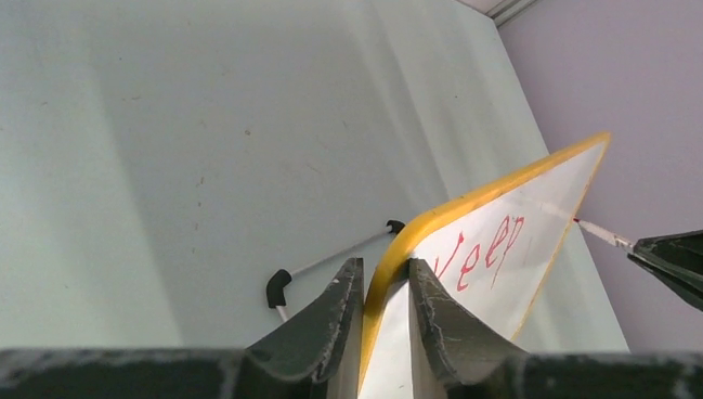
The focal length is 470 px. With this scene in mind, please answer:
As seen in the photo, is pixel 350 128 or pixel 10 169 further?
pixel 350 128

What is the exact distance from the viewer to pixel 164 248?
10.85 inches

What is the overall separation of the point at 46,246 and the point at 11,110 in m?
0.07

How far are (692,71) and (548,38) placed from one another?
23.2 cm

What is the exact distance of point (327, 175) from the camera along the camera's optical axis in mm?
388

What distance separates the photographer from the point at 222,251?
299 millimetres

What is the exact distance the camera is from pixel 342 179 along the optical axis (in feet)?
1.31

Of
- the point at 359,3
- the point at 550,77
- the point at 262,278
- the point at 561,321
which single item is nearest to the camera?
the point at 262,278

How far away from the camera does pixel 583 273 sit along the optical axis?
0.68 m

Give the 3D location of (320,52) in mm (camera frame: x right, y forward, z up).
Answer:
(-28, 444, 137)

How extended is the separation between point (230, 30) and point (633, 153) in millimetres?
630

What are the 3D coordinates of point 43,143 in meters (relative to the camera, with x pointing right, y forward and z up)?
(-0.159, 0.256, 0.029)

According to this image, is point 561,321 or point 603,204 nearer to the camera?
point 561,321

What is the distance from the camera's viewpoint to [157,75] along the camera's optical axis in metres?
0.32

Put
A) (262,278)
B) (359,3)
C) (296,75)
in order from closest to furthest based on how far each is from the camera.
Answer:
(262,278), (296,75), (359,3)

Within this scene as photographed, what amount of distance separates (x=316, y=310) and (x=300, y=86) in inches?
13.12

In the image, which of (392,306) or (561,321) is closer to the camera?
(392,306)

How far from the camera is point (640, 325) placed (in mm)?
705

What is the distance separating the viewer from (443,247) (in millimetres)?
174

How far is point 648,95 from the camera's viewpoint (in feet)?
2.23

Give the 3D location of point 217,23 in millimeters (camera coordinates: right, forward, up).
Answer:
(-102, 372, 135)

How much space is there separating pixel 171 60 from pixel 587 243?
2.275ft

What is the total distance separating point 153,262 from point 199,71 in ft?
0.48
